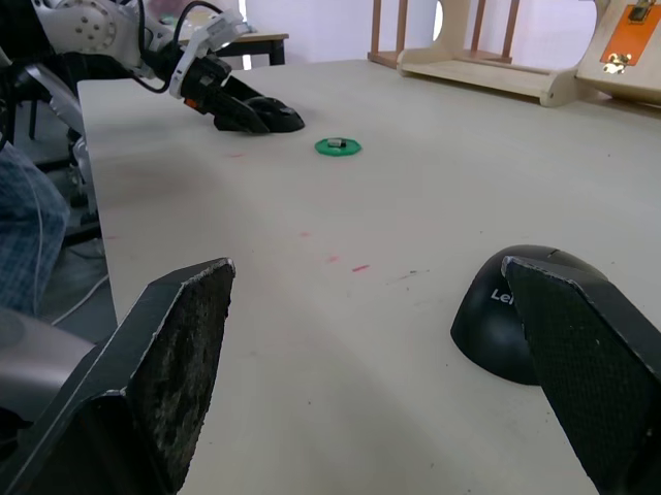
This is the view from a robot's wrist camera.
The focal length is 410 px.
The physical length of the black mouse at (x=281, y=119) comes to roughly two inches.
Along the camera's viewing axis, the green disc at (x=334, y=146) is seventeen inches out.
